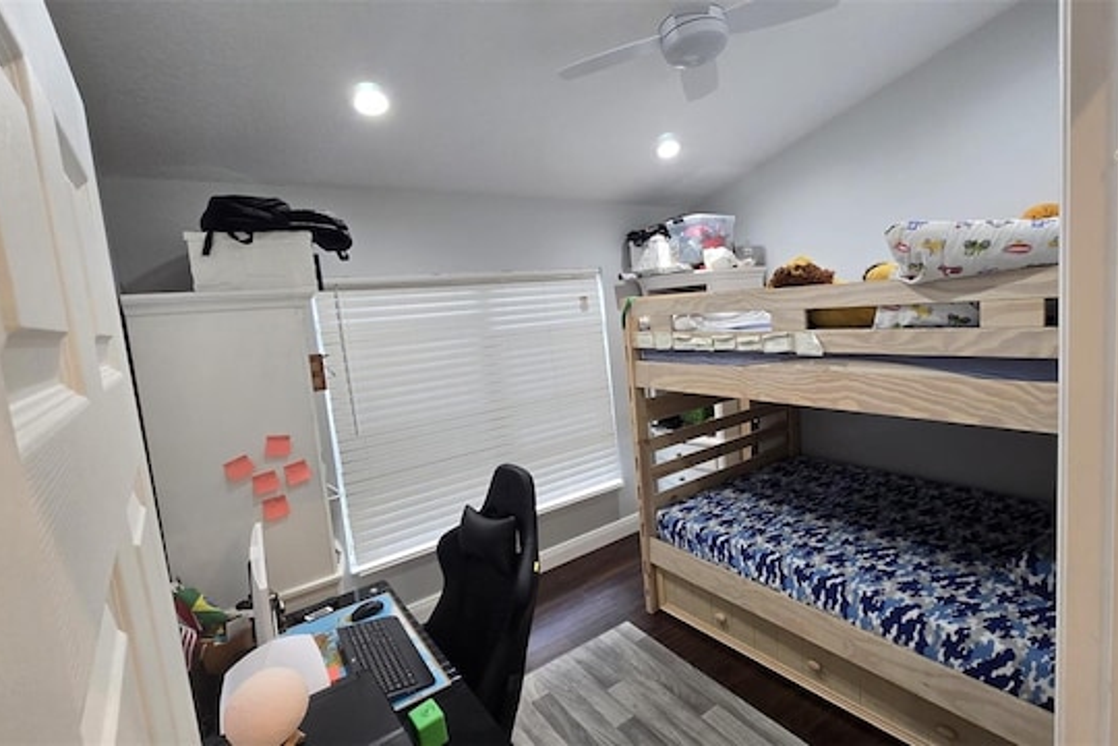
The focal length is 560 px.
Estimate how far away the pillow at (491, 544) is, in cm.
151.7
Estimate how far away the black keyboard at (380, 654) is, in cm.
141.7
